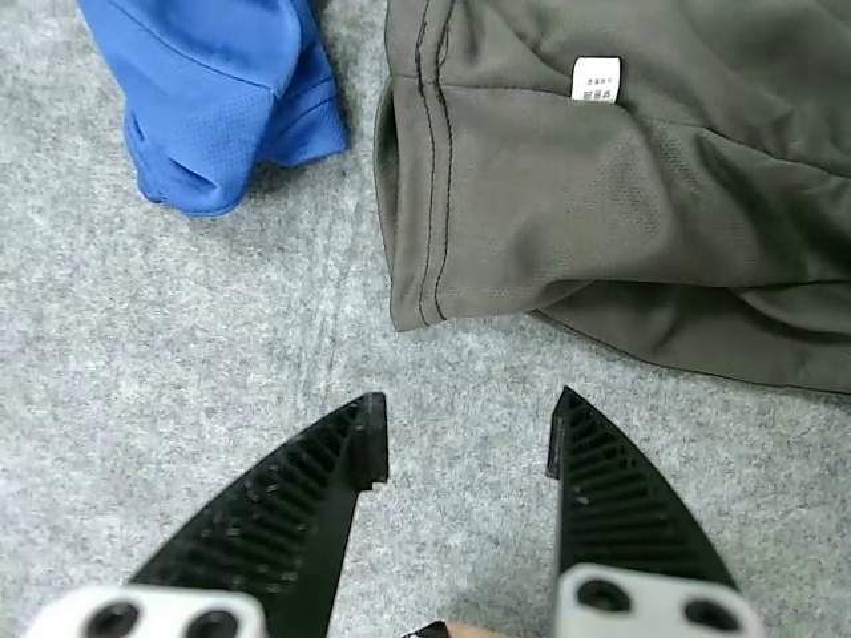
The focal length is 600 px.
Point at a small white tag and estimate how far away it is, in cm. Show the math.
Location: (595, 76)
Edge pixels: (574, 77), (619, 80)
Size in the image = sqrt((619 - 574)^2 + (80 - 77)^2) = 45 px
Real size: about 1.5 cm
Depth = focal length * real size / size in the image = 600 * 1.5 / 45 = 20.0 cm
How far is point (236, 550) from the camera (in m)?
0.084
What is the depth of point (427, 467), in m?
0.238
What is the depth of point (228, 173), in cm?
19.8
